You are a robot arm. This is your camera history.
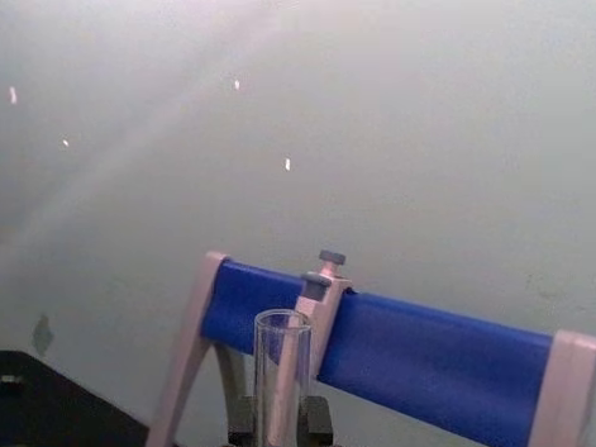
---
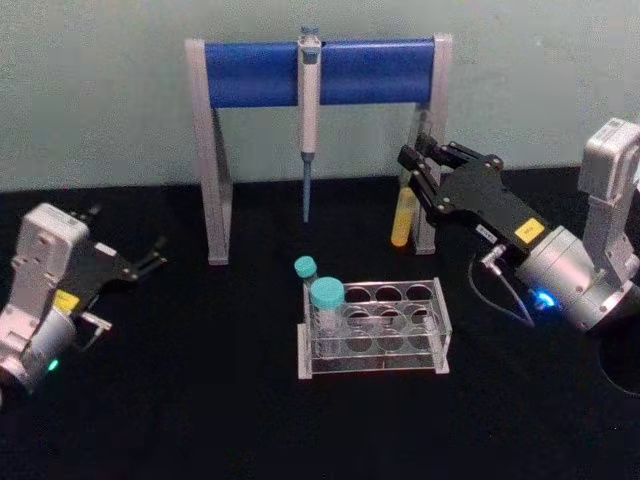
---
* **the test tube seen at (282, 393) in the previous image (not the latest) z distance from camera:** 13.9 centimeters
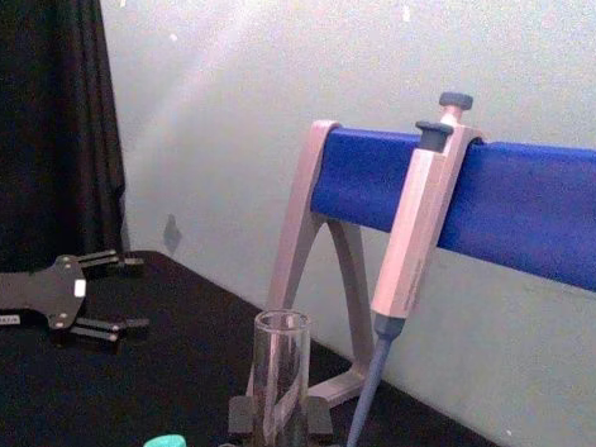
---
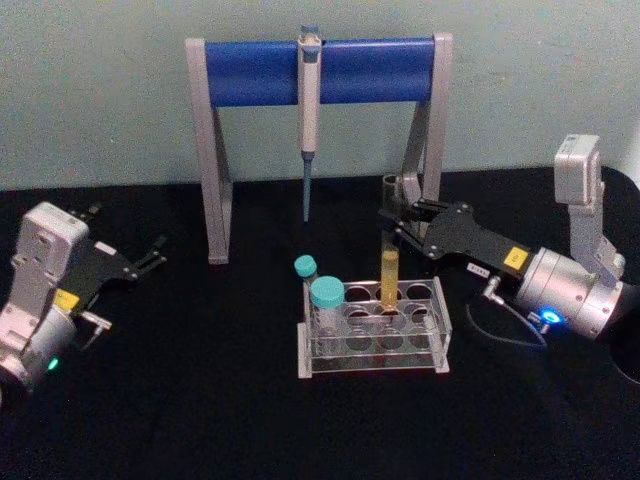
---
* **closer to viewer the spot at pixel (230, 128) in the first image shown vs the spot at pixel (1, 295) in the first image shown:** The spot at pixel (230, 128) in the first image shown
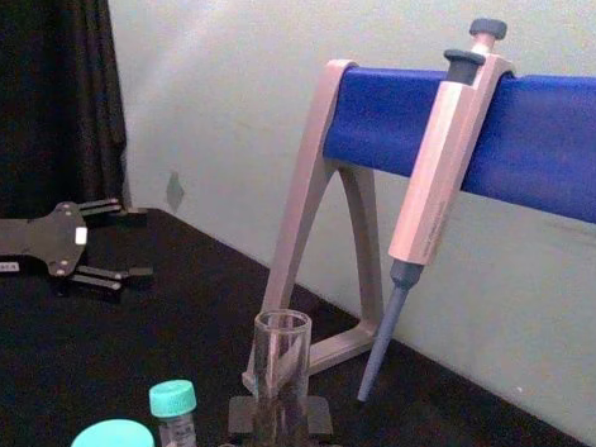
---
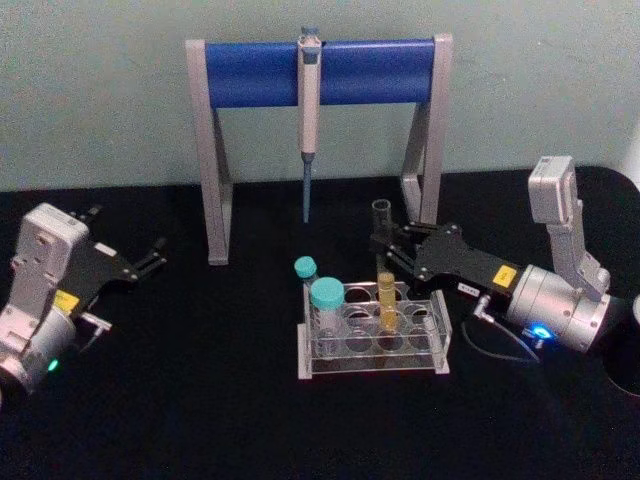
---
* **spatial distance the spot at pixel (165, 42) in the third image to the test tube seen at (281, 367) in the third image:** 74.6 centimeters
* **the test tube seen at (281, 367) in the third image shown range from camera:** 13.7 centimeters
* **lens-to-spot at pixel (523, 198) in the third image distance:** 28.4 centimeters
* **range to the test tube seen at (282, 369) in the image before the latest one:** 13.7 centimeters
